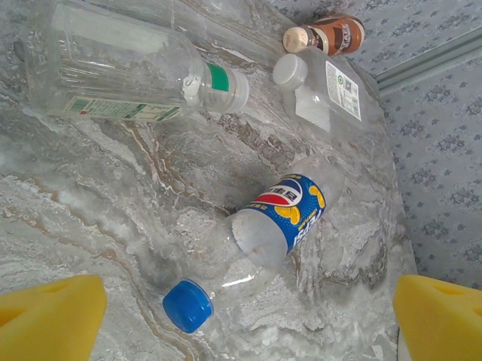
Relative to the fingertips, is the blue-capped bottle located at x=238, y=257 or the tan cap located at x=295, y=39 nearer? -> blue-capped bottle
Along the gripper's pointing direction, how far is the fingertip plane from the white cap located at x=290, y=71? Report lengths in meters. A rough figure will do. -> 0.30
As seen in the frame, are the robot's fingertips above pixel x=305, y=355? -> yes
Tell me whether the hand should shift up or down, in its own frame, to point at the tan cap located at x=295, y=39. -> up
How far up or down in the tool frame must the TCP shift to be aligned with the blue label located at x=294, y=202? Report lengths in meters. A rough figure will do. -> 0.06 down
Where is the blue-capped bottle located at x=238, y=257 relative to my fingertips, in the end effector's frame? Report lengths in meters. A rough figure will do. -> 0.01 to the left / 0.07 down / 0.10 forward
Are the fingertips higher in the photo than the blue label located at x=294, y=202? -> no
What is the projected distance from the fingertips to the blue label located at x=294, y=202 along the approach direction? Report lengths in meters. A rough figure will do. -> 0.16
